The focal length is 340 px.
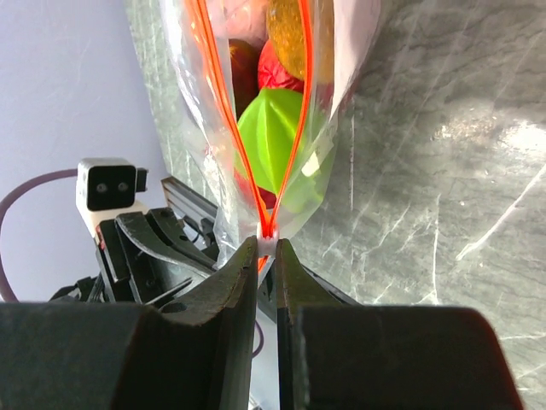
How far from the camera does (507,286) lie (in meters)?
0.21

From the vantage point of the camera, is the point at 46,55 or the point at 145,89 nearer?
the point at 46,55

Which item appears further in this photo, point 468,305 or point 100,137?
point 100,137

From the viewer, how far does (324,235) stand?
348 millimetres

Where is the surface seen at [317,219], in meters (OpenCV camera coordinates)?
(0.039, 0.016, 0.347)

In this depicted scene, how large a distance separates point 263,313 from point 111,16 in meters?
0.58

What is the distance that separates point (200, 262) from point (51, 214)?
534mm

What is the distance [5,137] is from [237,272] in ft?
2.11

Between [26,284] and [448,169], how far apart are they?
2.483 feet

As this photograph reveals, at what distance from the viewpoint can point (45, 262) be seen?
0.65 meters

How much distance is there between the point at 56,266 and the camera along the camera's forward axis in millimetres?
663

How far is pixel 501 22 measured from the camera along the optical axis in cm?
16.5

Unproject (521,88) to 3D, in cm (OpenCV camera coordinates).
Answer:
(12.3, -5.8, 16.9)

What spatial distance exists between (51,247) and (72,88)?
0.30m

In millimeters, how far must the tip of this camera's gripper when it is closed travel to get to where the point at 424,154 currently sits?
138

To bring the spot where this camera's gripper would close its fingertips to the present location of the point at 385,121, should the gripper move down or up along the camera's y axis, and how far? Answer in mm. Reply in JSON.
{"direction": "up", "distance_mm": 77}

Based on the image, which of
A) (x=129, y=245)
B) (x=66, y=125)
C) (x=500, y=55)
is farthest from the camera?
(x=66, y=125)

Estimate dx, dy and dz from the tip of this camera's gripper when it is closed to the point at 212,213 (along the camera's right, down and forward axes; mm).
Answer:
(-109, 0, 419)

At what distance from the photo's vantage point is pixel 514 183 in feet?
0.61

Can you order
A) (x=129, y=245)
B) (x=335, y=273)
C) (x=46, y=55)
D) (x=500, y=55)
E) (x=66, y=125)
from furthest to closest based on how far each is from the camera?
1. (x=66, y=125)
2. (x=46, y=55)
3. (x=335, y=273)
4. (x=129, y=245)
5. (x=500, y=55)

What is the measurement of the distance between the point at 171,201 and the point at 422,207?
0.61m

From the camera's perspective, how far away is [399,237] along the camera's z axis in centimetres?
26.8

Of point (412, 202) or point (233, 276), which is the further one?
point (412, 202)

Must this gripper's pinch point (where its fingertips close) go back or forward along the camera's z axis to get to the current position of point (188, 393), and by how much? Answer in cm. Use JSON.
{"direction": "back", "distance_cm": 9.7}

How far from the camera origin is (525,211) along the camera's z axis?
0.615ft

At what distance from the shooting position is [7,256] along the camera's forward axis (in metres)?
0.60

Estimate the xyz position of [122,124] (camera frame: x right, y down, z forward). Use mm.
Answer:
(-307, -154, 650)
